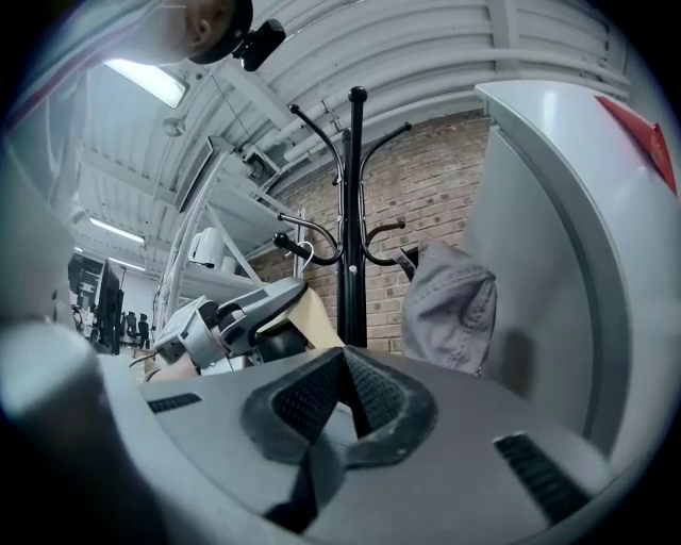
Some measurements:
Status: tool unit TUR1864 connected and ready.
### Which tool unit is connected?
The connected tool unit is TUR1864.

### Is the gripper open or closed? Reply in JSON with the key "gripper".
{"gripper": "open"}

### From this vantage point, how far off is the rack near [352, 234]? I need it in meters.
Maybe 0.273m.

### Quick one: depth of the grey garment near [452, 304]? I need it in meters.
0.151m, roughly.

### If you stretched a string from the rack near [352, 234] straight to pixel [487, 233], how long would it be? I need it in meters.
Around 0.306m.

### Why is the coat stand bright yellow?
The coat stand is black, not yellow.

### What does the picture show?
A fisheye view from a gripper shows a black coat stand with a grey cloth item hanging on it, in front of a brick wall in a white-ceilinged workspace.

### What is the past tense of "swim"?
Swam.

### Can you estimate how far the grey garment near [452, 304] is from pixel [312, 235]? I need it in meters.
About 1.015m, straight-line.

